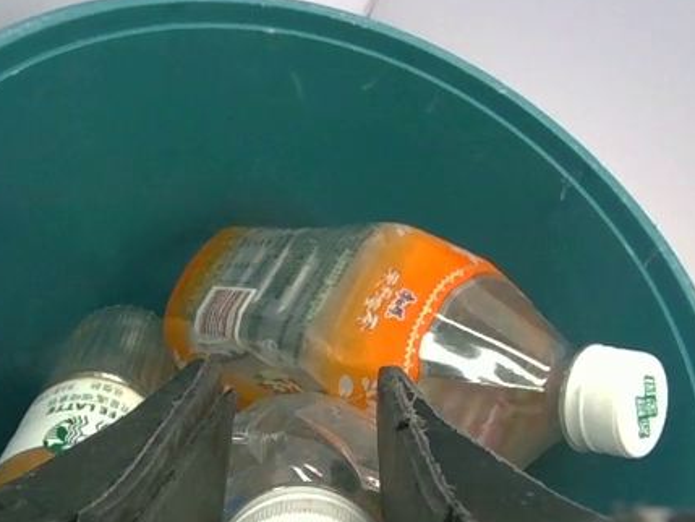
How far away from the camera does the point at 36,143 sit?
0.214 meters

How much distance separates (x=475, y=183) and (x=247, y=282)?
9.2 centimetres

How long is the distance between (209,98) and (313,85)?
0.037 metres

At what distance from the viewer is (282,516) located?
0.324ft

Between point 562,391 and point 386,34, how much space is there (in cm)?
14.3

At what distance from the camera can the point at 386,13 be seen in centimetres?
62.9

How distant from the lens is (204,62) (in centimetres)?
23.6

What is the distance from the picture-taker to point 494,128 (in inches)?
9.99

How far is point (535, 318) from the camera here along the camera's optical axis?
0.216 m

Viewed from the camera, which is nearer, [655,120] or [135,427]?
[135,427]

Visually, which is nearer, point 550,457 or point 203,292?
point 550,457

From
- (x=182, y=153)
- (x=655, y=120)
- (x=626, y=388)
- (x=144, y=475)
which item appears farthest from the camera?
(x=655, y=120)

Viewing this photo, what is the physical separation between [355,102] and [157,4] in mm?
76

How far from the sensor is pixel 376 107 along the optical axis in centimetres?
25.9

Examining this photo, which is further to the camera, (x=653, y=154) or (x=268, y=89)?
(x=653, y=154)

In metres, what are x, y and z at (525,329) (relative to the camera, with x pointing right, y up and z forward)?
(0.052, -0.020, 0.208)

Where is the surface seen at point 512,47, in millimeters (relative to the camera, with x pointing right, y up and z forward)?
(135, 174, 587)

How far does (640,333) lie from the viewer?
0.232 metres

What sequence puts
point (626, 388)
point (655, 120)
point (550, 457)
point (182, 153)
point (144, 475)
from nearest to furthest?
point (144, 475) → point (626, 388) → point (550, 457) → point (182, 153) → point (655, 120)

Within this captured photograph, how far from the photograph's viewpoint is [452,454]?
92mm

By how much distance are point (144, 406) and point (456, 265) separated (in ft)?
0.415

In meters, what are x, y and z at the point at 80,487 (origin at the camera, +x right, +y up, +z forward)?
(-0.031, -0.026, 0.079)

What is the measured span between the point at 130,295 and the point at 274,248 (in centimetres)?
7.7
